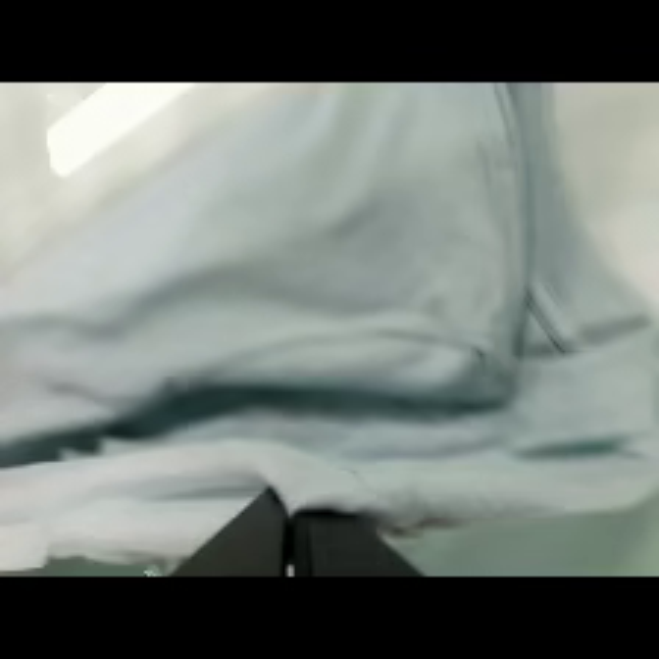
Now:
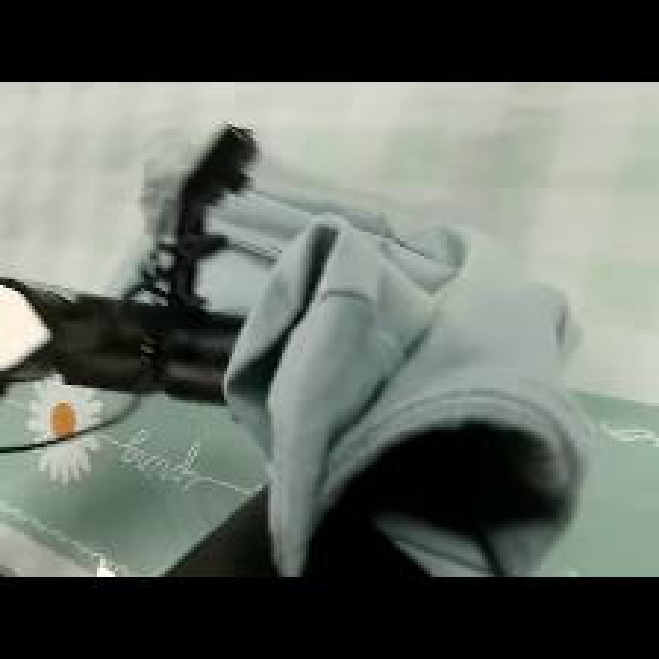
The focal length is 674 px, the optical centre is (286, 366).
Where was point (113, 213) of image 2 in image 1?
out of view
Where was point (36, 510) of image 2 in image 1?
out of view
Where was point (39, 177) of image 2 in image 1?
out of view
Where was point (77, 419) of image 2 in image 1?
out of view
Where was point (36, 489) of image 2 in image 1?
out of view
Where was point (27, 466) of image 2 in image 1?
out of view
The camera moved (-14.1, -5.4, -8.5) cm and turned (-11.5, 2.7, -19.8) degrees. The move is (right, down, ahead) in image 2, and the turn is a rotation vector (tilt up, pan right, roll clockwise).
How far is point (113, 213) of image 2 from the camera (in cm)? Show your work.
Match in image 1: out of view, so can't triangulate
Estimated depth ~ 64.5 cm
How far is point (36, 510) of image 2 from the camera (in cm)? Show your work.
Match in image 1: out of view, so can't triangulate
Estimated depth ~ 69.6 cm
